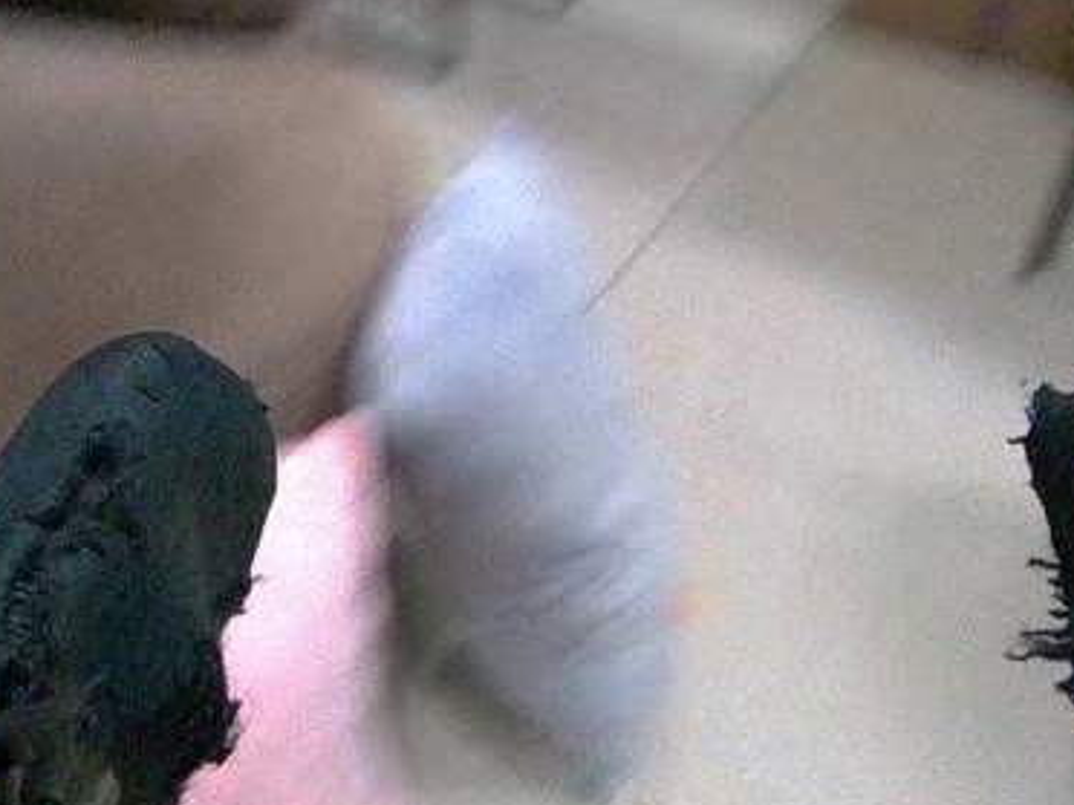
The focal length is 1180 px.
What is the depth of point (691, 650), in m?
0.881
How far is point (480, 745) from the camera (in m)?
0.801
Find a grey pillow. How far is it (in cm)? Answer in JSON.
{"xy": [483, 367], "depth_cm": 61.5}
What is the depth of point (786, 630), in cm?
90.4
